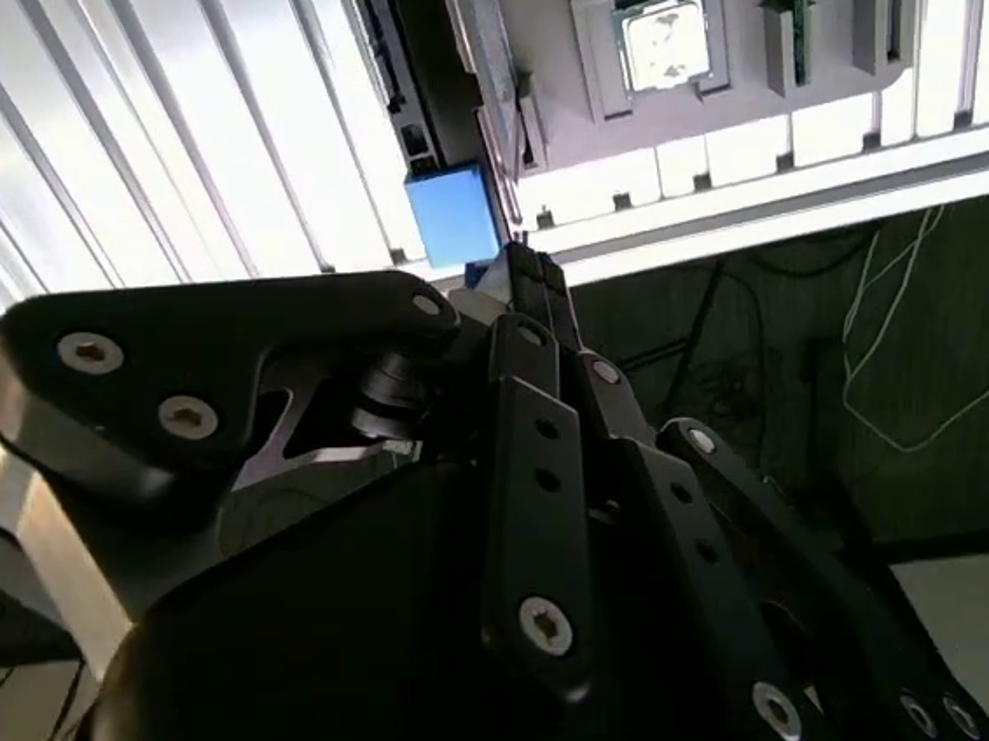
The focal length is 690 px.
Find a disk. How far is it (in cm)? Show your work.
Location: (449, 212)
Edges: (441, 171), (466, 262)
Size in pixels = √((466 - 441)² + (262 - 171)²) = 94 px
Real size ≈ 2.6 cm
Distance = focal length × real size / size in pixels = 690 × 2.6 / 94 = 19.1 cm
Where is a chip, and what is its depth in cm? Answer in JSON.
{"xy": [664, 42], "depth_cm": 29.0}
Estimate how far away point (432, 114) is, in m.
0.176
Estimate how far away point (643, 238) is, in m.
0.361
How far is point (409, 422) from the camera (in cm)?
11.4
